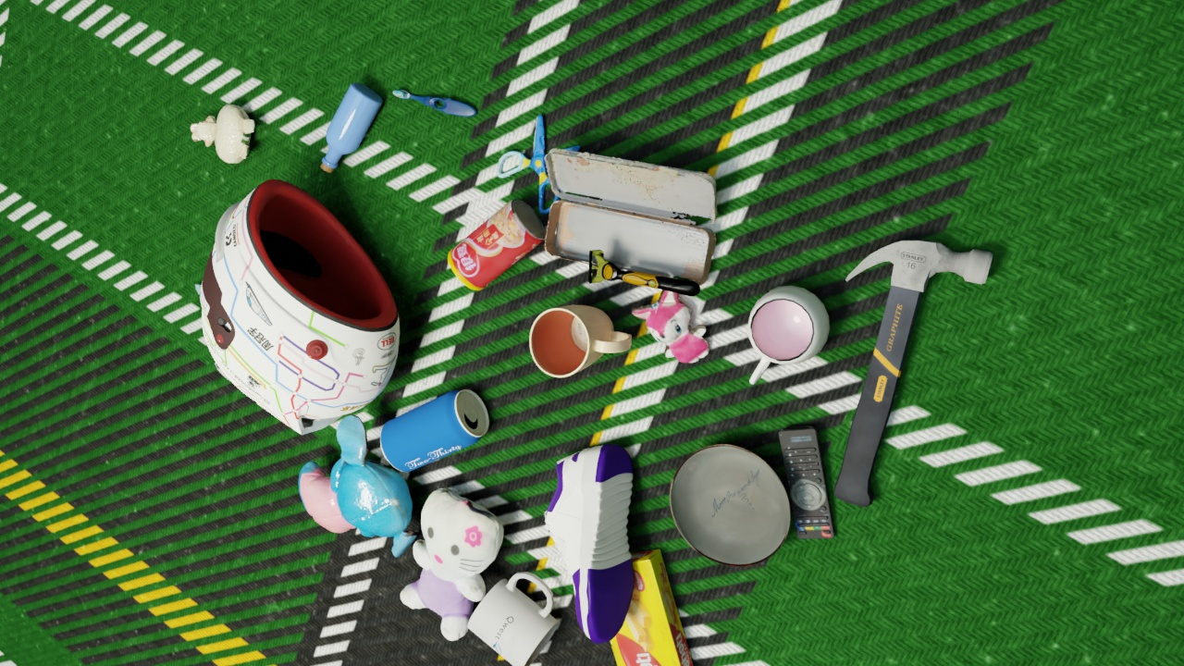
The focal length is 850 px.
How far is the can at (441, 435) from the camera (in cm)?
118.9
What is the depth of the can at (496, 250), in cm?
111.1
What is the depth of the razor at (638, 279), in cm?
102.5
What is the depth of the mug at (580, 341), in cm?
105.8
